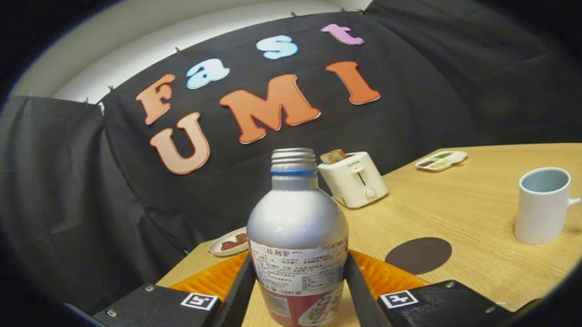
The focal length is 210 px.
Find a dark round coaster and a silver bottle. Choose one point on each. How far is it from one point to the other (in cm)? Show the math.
Dark round coaster: pixel (419, 256), depth ~ 23.9 cm
Silver bottle: pixel (297, 225), depth ~ 10.6 cm
Difference in the image plane ~ 19.8 cm
Depth difference = 23.9 - 10.6 = 13.3 cm
Total distance = sqrt(difference in the image plane**2 + depth difference**2) = sqrt(19.8**2 + 13.3**2) = 23.9 cm
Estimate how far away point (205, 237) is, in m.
0.951
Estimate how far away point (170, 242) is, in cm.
88.8
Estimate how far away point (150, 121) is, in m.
0.856
